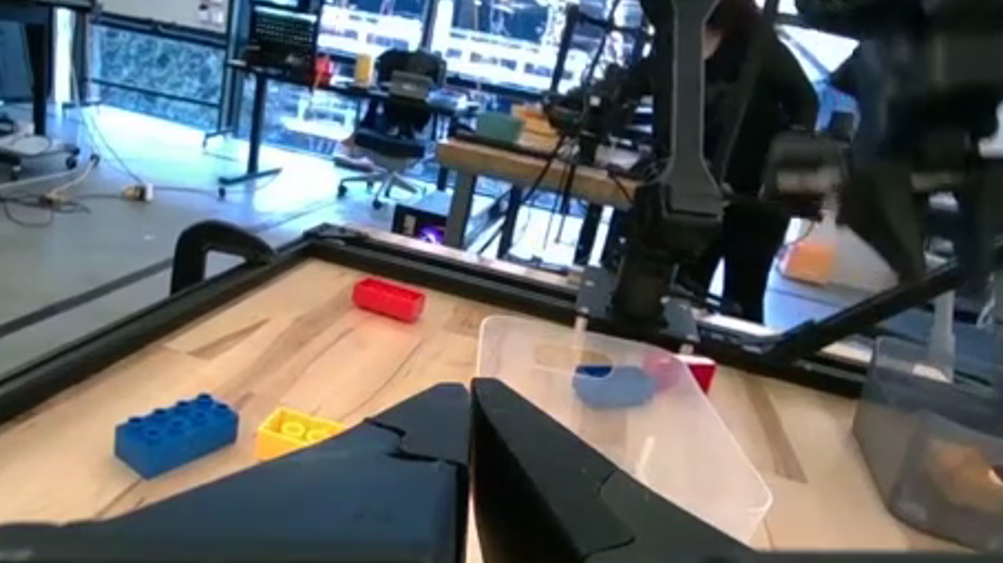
If an editor dragged the two together until they overlapped, respecting occlusion by depth, which of the blue block at column 164, row 438 or the red block at column 381, row 294 would get covered? the red block
Which side of the frame, right or left, holds the blue block at column 164, row 438? left
With left and right reversed by mistake, which of the blue block at column 164, row 438 or the red block at column 381, row 294 would be picked as 'the one on the right'? the blue block
